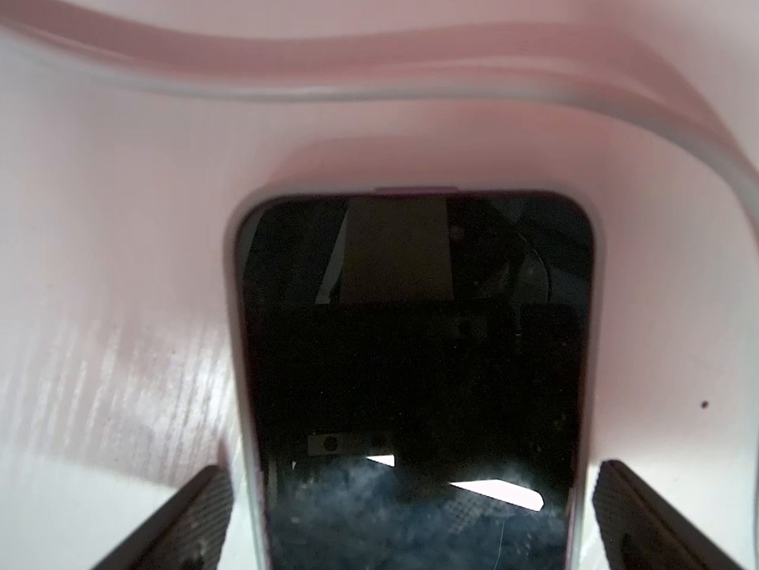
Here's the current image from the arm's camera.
What's the approach distance from the fingertips to the phone seen at (414, 334)? I need it in mm.
8 mm more.
Across and up/down, how far is the phone seen at (414, 334) from where the TCP is pointing? I need it in mm.
0 mm to the right and 34 mm up, roughly.
